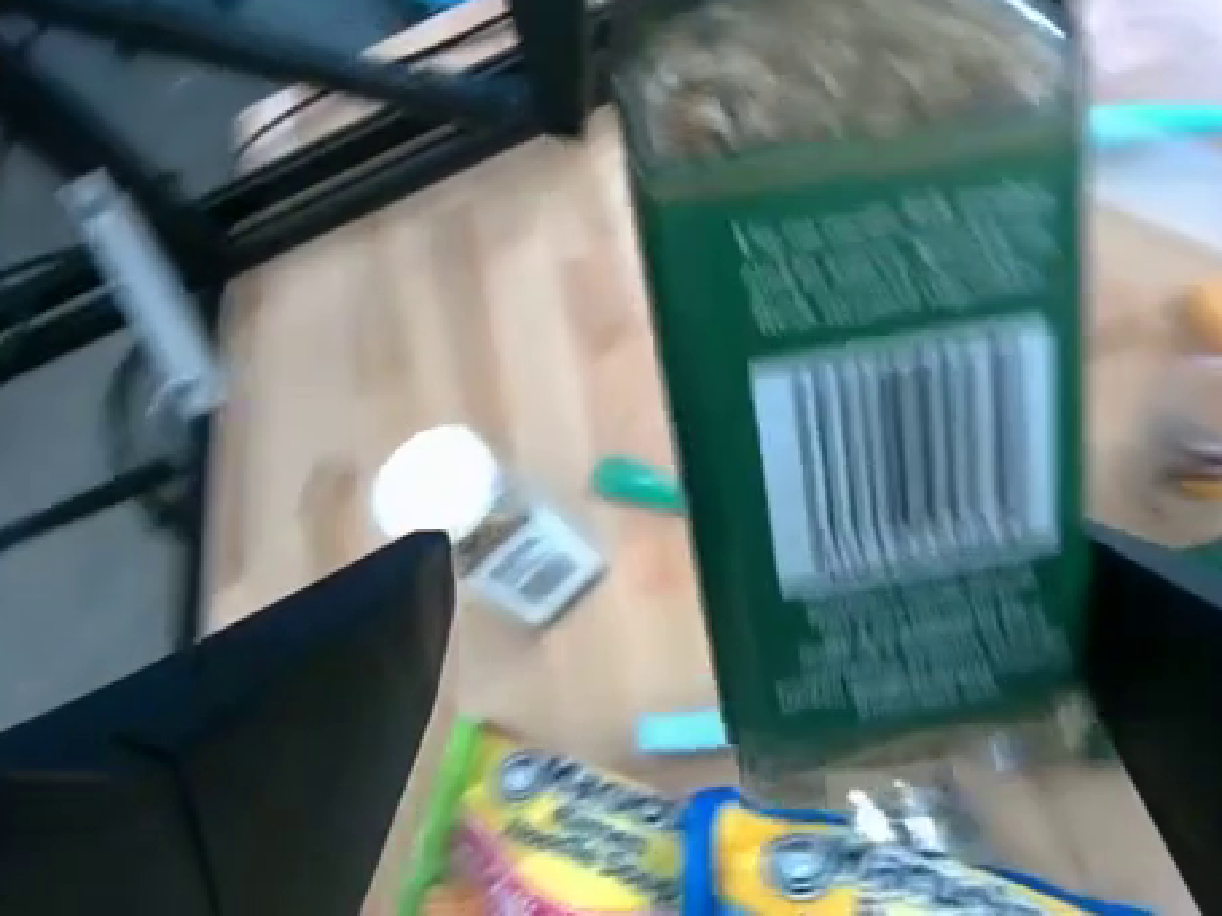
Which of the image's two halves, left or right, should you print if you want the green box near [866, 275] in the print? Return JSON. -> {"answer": "right"}
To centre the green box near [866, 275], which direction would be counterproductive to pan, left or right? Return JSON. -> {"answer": "left"}
